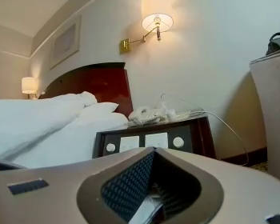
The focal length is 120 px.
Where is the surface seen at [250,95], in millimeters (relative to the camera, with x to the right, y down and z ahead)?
(747, -78, 627)

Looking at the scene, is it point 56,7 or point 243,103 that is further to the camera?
point 56,7

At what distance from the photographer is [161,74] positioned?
889 millimetres

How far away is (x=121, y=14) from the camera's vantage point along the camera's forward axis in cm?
101.5

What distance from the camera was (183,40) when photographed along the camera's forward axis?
2.571 ft

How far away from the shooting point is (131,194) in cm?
9.1

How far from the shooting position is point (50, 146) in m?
0.415

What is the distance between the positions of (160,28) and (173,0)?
35.9 centimetres

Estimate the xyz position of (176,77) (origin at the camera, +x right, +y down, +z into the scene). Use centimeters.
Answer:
(27.0, -25.4, 84.0)

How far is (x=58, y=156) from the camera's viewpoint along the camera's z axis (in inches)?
17.18

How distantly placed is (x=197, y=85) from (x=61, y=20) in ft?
7.897

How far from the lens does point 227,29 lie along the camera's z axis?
62.2cm

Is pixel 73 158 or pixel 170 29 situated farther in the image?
pixel 170 29

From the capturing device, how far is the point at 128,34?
991mm

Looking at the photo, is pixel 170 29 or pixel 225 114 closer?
pixel 225 114

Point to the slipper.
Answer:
[144, 210]

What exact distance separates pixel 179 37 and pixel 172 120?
0.708 meters

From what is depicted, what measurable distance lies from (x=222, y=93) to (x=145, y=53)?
0.682 m
